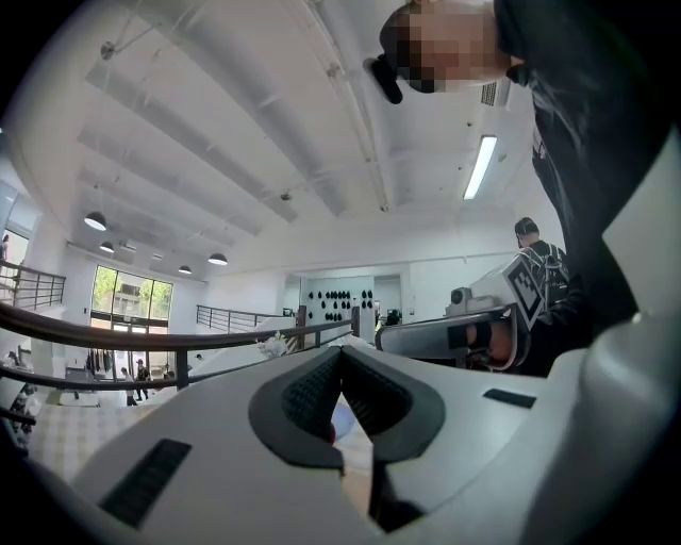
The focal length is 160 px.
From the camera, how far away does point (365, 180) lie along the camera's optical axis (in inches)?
112.19

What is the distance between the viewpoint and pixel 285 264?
163.65 inches

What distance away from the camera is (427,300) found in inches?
114.66

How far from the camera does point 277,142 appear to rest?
6.374 ft

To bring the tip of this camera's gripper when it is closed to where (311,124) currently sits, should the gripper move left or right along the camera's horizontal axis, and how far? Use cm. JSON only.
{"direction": "left", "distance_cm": 41.5}

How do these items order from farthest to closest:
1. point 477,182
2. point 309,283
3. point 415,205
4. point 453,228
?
point 309,283
point 415,205
point 453,228
point 477,182

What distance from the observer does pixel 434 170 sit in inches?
92.24

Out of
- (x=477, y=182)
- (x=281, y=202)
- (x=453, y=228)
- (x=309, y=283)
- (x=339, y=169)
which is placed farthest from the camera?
(x=309, y=283)

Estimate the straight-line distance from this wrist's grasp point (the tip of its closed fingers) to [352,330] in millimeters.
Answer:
3154

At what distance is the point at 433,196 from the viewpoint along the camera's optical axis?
298.9 centimetres

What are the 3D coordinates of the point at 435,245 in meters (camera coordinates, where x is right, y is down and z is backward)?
(1.975, -0.491, -3.001)

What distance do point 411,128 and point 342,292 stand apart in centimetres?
463.1

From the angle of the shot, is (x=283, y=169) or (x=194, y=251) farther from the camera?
(x=194, y=251)

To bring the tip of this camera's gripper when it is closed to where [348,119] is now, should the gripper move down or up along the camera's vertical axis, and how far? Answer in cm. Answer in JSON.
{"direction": "up", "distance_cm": 193.2}

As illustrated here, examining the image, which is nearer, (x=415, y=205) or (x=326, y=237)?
(x=415, y=205)

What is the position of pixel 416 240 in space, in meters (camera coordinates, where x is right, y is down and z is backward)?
(1.619, -0.615, -3.165)

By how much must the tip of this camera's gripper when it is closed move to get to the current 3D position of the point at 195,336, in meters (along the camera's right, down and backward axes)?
(-0.734, 0.288, -0.502)

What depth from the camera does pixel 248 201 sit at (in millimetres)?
3443

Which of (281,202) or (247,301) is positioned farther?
(247,301)

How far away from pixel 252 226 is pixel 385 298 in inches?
183.65

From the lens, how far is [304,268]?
3.947 m

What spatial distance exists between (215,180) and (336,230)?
117.66 inches

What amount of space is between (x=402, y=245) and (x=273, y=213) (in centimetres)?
330.5

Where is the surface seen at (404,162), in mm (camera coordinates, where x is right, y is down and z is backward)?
(1091, -1790, -2292)

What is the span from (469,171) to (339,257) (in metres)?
3.123

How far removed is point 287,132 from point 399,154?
1.778m

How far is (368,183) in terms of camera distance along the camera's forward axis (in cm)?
292.6
